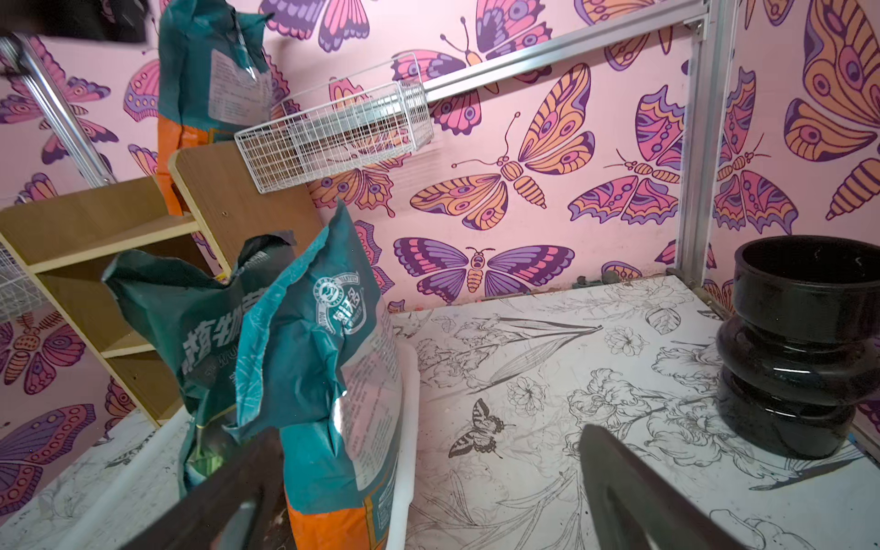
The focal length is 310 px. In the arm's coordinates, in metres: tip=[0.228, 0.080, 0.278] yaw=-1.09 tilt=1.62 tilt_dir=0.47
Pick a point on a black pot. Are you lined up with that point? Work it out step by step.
Black pot: pixel (795, 344)
Going straight down, the gripper lands: below the picture
Error right in the picture ~ 0.285 m
Error up in the picture ~ 0.158 m
Picture right, in the arm's axes = (cos(yaw), sin(yaw)) = (cos(-1.09), sin(-1.09)) = (0.462, -0.887)
Picture up, in the arm's axes = (-sin(yaw), cos(yaw)) = (0.887, 0.462)
Move = error right * picture right + error up * picture up = 0.285 * (0.462, -0.887) + 0.158 * (0.887, 0.462) = (0.272, -0.180) m
Target = tip + move = (0.228, 0.080) + (0.272, -0.180) = (0.500, -0.100) m
Distance to move = sqrt(0.272**2 + (-0.180)**2) = 0.326 m
Lined up (within 0.02 m)? 0.326 >= 0.02, so no
